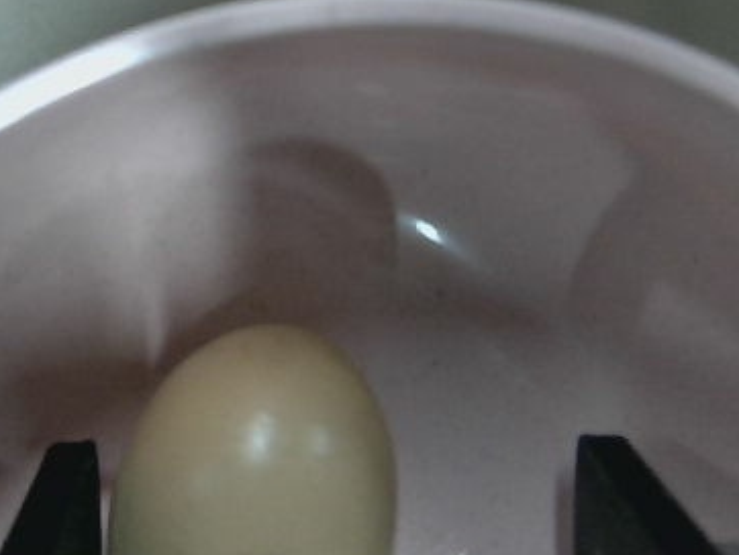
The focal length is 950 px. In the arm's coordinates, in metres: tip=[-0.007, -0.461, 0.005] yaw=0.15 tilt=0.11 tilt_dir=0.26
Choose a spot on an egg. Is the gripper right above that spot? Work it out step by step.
Egg: at (254, 484)
Going straight down, the gripper lands at: (332, 479)
Error right in the image ≈ -0.016 m
Error up in the image ≈ 0.015 m
Image right, in the arm's axes = (cos(yaw), sin(yaw)) = (cos(0.15), sin(0.15)) = (0.989, 0.149)
Image up, in the arm's axes = (-sin(yaw), cos(yaw)) = (-0.149, 0.989)
Move = error right * image right + error up * image up = -0.016 * (0.989, 0.149) + 0.015 * (-0.149, 0.989) = (-0.018, 0.012) m
Goal = tip + move = (-0.007, -0.461) + (-0.018, 0.012) = (-0.025, -0.449) m
Length of the move = sqrt((-0.018)^2 + 0.012^2) = 0.022 m
Lined up (within 0.02 m)? 0.022 >= 0.02, so no
